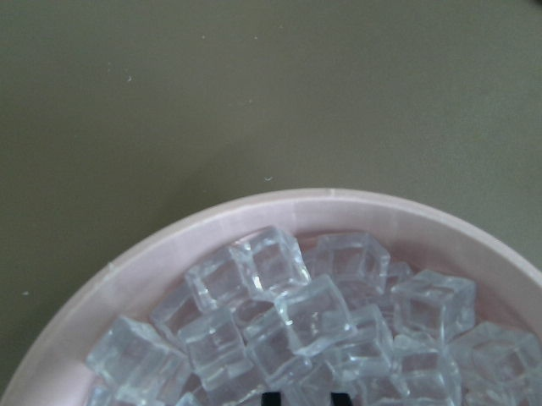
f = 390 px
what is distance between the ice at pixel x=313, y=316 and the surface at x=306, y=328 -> 0.6 cm.
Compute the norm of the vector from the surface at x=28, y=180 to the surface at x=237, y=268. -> 13.6 cm.
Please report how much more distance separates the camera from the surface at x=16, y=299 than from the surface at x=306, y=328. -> 5.1 cm.
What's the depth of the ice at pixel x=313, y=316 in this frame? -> 15.9 cm.
